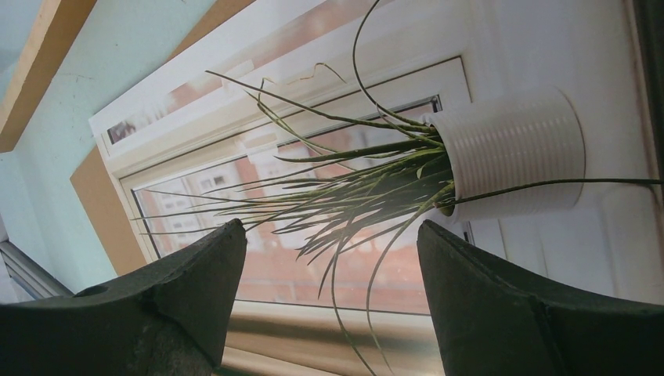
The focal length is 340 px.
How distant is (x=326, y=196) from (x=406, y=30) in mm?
88

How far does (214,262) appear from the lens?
0.355 feet

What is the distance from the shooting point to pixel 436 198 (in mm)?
149

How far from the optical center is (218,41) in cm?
18.7

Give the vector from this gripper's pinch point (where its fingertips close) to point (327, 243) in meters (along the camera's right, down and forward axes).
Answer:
(-0.002, 0.014, 0.040)

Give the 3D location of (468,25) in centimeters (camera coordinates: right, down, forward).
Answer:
(4.8, -5.9, 12.1)

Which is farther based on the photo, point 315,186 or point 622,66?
point 315,186

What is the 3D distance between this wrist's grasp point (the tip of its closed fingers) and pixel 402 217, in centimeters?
3.6

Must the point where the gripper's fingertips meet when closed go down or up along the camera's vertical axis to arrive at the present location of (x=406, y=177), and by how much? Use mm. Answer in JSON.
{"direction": "up", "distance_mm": 22}

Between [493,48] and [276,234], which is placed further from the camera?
[276,234]

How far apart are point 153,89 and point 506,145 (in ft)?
0.729

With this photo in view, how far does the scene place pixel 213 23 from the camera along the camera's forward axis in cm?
18.5

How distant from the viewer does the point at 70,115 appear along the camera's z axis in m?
0.308

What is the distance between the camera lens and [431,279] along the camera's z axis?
129 mm

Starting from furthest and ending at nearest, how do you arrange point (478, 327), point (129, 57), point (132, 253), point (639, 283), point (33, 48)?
1. point (132, 253)
2. point (33, 48)
3. point (129, 57)
4. point (639, 283)
5. point (478, 327)

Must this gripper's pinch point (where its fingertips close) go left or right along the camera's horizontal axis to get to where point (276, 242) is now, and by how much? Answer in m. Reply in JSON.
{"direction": "left", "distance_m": 0.035}

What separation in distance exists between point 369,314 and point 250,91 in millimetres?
141

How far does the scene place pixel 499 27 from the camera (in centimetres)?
11.7

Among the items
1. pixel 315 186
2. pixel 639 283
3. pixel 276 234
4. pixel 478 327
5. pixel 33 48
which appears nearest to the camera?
pixel 478 327

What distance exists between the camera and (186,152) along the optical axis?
233 millimetres

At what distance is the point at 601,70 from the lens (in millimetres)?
106

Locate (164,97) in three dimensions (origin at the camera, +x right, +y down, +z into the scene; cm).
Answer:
(-11.6, -6.1, 22.7)

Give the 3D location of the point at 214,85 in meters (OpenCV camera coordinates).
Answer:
(-0.071, -0.060, 0.198)

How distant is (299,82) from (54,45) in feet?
0.770

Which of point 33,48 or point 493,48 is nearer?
point 493,48

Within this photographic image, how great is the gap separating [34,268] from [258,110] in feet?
1.859

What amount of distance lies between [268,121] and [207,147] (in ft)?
0.193
